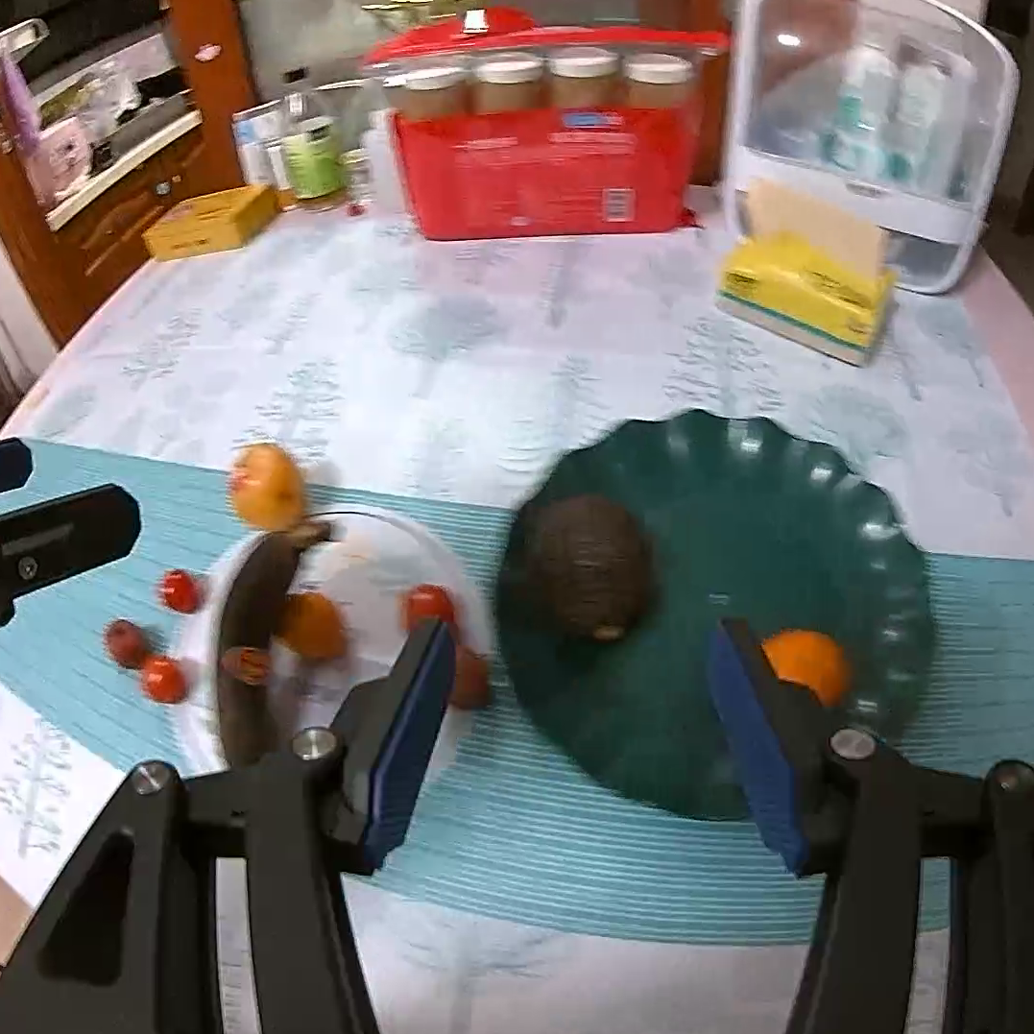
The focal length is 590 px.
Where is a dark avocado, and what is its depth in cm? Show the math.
Position in the image: (589, 565)
Edges: (589, 494), (589, 637)
Size in pixels = 637 - 494 = 143 px
True size ≈ 6.8 cm
Distance = focal length * true size / size in pixels = 590 * 6.8 / 143 = 28.1 cm
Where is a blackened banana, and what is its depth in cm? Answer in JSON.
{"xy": [252, 641], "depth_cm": 25.1}
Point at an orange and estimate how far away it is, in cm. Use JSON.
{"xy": [269, 483], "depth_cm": 31.9}
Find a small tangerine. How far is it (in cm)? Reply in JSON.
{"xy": [808, 664], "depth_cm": 24.7}
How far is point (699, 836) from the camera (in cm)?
23.5
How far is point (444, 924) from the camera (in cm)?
20.8
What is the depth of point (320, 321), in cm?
49.4
